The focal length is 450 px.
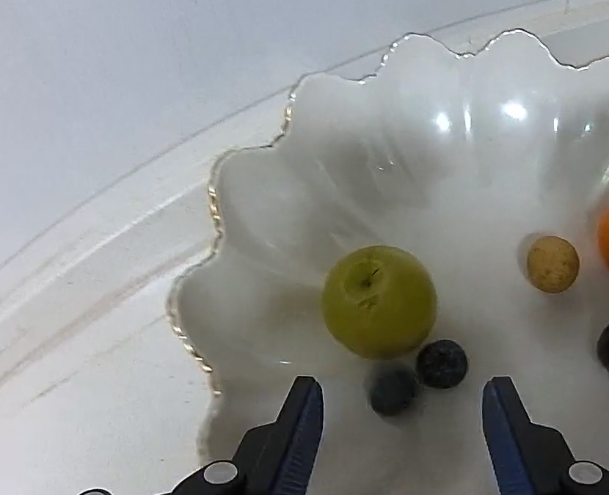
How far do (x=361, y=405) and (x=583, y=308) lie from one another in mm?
119

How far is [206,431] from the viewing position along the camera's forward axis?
0.142 meters

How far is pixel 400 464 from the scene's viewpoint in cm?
17.0

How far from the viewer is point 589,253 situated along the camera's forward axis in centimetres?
20.0

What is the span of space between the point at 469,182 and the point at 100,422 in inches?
9.86

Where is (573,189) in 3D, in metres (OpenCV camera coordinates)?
(0.148, -0.035, 0.218)

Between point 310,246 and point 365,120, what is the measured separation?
71mm

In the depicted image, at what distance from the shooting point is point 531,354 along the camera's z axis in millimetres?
186

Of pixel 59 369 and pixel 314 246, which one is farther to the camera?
pixel 59 369

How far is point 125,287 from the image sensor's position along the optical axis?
0.262m

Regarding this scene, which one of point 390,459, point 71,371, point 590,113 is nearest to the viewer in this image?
point 390,459

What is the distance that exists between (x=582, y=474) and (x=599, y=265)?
174mm

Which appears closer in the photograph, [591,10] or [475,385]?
[475,385]

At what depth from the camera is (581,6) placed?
256mm

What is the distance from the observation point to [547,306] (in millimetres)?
195

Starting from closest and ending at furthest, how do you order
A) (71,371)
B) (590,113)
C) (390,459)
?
(390,459)
(590,113)
(71,371)

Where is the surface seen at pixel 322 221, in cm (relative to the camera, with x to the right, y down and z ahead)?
(0.9, -1.3, 22.6)

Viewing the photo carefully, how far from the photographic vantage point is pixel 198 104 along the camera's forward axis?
0.217m

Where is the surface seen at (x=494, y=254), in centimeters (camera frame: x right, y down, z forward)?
(9.7, 0.3, 21.6)

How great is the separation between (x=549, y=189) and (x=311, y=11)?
0.527 ft

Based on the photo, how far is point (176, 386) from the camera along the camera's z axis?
8.96 inches

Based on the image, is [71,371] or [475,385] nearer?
[475,385]

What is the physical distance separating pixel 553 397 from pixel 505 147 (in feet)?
0.460
